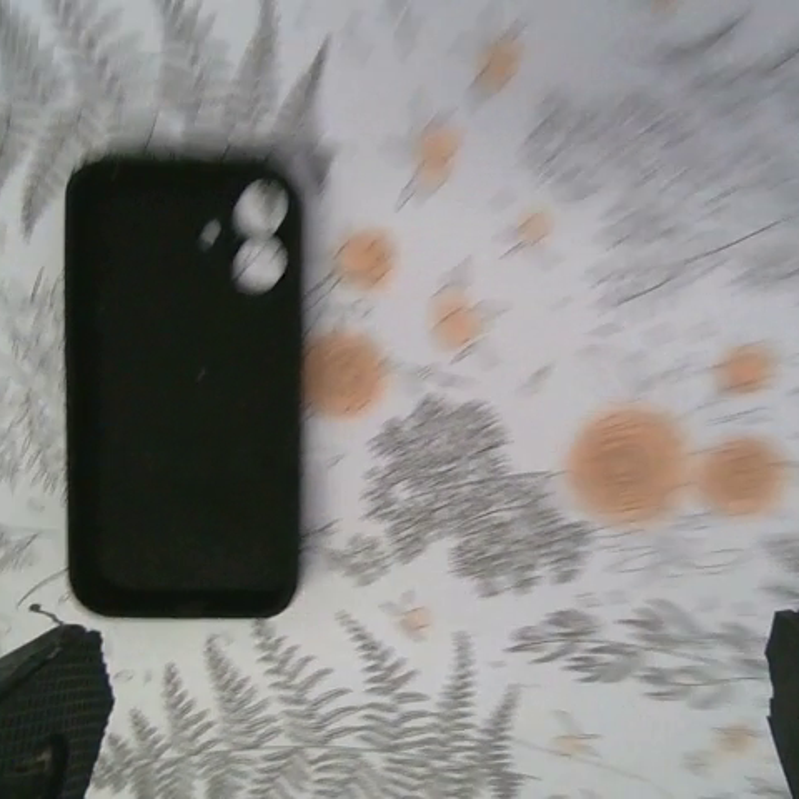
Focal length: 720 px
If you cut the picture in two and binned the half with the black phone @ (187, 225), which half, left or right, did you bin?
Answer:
Left.
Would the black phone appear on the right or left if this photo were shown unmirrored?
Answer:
Left.
